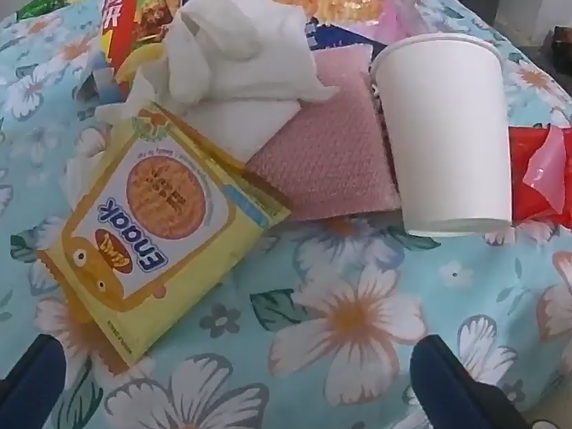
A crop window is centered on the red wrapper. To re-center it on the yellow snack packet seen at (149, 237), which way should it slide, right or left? Left
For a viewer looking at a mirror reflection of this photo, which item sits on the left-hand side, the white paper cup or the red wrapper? The red wrapper
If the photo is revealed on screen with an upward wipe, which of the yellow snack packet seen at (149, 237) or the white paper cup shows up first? The yellow snack packet
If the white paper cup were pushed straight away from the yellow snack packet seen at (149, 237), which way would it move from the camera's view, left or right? Right
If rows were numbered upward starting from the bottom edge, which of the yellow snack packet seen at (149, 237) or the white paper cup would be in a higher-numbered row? The white paper cup
